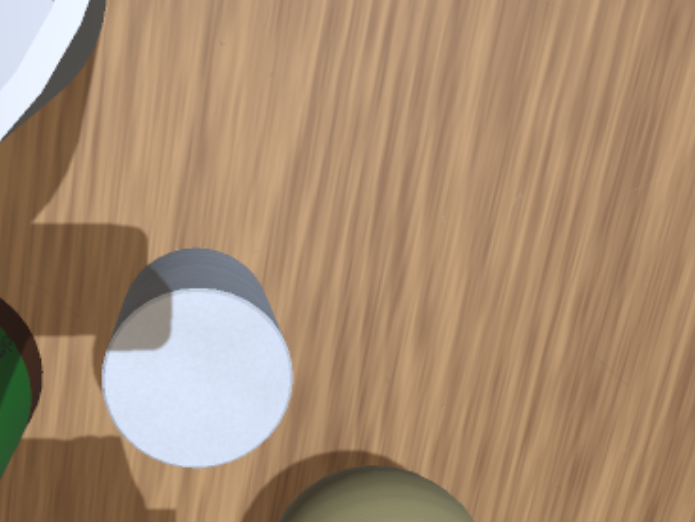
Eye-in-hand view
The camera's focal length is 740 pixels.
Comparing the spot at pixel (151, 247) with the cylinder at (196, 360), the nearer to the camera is the cylinder at (196, 360).
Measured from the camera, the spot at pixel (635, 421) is 21.9 cm away.
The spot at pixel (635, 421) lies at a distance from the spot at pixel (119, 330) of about 15.2 cm.
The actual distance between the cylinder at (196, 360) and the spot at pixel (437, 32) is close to 10.0 cm.
